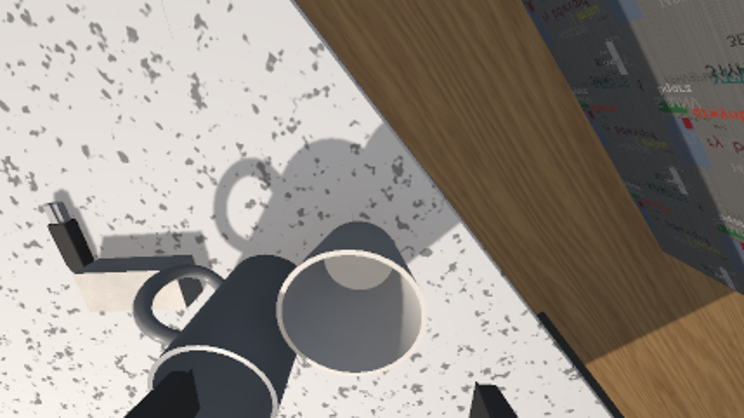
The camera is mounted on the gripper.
Q: lateral delta fingertips to the mug at (233, 333)
A. left 6.2 centimeters B. right 6.2 centimeters
A: A. left 6.2 centimeters
Q: fingers -> the plug: lateral, vertical, depth?
A. right 22.2 centimeters, up 0.0 centimeters and forward 15.5 centimeters B. left 22.2 centimeters, up 0.0 centimeters and forward 15.5 centimeters
A: B. left 22.2 centimeters, up 0.0 centimeters and forward 15.5 centimeters
Q: need to line the fingers up with the block, which way, left or right?
A. right B. left
A: B. left
Q: Horizontal and vertical move so the jaws point at point (4, 191)?
A. left 27.4 centimeters and up 3.2 centimeters B. left 27.4 centimeters and down 3.2 centimeters C. right 27.4 centimeters and down 3.2 centimeters D. right 27.4 centimeters and up 3.2 centimeters
A: A. left 27.4 centimeters and up 3.2 centimeters
Q: Which side of the fingers is point (399, 297) on, and how far over?
A. right 3.4 centimeters B. left 3.4 centimeters
A: A. right 3.4 centimeters
Q: From this vantage point, how far off is the block?
A. 26.3 centimeters B. 115.6 centimeters C. 43.1 centimeters D. 70.6 centimeters
A: A. 26.3 centimeters
Q: Along the gripper's pointing direction, would the cup at (352, 304) lie beyond a 8 centimeters advance?
A. Yes B. No
A: A. Yes
